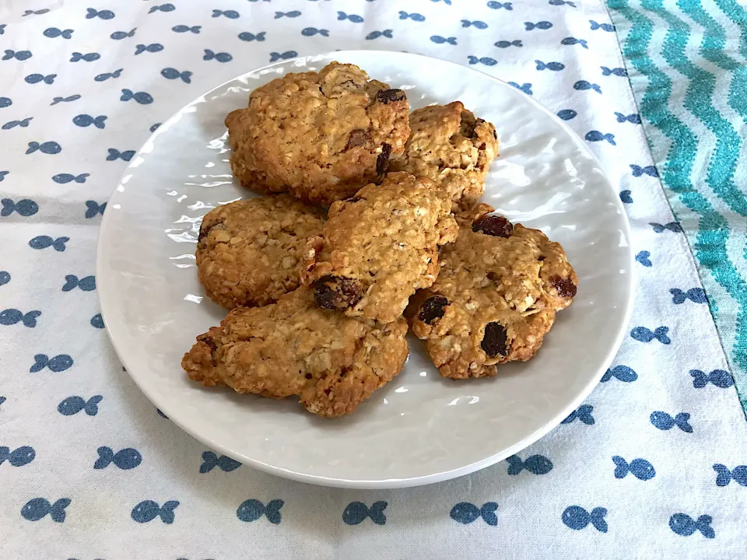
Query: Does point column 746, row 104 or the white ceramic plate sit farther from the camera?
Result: point column 746, row 104
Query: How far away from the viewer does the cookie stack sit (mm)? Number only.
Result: 334
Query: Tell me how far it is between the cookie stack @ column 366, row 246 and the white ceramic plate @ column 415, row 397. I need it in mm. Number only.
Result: 59
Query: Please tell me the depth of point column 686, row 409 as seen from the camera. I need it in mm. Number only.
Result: 352
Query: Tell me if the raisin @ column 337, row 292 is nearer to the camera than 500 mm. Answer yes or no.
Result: yes
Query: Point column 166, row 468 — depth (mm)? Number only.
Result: 334
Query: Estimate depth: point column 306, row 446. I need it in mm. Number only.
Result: 307
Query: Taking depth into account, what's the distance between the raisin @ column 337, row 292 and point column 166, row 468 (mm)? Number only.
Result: 93
